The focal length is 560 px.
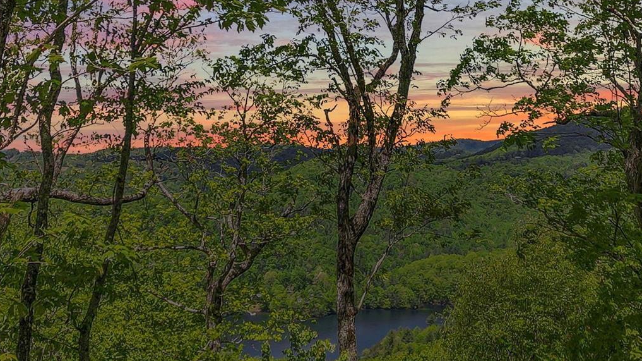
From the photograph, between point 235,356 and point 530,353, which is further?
point 530,353

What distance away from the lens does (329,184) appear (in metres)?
17.9

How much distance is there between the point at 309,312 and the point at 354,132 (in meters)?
6.07

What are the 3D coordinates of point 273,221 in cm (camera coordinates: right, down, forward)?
(-128, 115, 1667)

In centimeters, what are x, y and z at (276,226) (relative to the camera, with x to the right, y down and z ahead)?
(-119, 132, 1694)

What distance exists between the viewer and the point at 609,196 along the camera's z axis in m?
10.4

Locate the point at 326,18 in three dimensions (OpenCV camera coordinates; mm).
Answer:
(201, -4466, 15227)

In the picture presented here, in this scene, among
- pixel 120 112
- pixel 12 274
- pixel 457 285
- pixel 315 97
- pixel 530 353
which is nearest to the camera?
pixel 12 274

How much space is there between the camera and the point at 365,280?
680 inches

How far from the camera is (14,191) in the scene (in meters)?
6.60

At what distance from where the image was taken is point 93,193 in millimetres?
13237

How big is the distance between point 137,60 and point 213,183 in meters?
11.6

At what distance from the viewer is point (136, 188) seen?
47.1 ft

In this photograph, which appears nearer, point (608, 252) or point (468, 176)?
point (608, 252)

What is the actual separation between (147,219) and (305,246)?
4939 millimetres

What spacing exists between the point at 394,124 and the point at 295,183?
387 centimetres

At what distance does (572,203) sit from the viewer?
1221cm

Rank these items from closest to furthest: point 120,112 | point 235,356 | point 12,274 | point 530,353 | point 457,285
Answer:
point 12,274, point 120,112, point 235,356, point 530,353, point 457,285

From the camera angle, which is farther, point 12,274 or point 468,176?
point 468,176

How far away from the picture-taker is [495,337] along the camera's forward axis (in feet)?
132

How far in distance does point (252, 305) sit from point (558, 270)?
32584 millimetres

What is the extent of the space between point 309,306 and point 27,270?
35.4ft

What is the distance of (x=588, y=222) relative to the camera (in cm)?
1244
